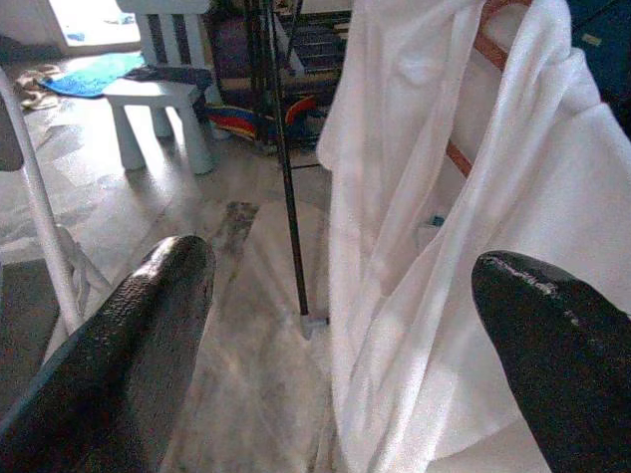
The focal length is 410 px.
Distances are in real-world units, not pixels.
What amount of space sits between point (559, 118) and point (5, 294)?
65.8 centimetres

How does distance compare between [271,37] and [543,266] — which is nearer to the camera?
[543,266]

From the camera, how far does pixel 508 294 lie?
0.087 meters

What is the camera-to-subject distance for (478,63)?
26.6cm

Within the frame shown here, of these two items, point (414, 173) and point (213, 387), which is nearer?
point (414, 173)

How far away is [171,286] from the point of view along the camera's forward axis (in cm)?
7.5

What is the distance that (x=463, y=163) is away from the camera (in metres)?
0.279

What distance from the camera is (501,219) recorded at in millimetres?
216

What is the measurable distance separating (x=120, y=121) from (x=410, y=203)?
1277 mm

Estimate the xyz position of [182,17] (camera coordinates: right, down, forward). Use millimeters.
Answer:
(-430, -712, 1314)

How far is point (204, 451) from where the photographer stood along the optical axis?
776 millimetres

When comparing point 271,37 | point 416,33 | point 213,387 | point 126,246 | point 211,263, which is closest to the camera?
point 211,263

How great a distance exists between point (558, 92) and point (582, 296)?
0.544 feet

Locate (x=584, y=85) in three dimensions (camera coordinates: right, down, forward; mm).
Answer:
(132, -74, 196)

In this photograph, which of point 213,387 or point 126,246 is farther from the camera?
point 126,246

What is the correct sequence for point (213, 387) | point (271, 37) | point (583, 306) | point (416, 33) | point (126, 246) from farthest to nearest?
1. point (126, 246)
2. point (213, 387)
3. point (271, 37)
4. point (416, 33)
5. point (583, 306)

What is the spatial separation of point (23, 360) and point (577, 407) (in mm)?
576

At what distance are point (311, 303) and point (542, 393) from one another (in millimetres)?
952

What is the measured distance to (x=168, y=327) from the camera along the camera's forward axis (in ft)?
0.237

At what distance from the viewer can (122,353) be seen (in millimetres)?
60

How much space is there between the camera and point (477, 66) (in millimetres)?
267

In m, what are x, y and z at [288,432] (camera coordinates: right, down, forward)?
(-0.053, 0.389, 0.800)

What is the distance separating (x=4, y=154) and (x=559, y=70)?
54.5cm
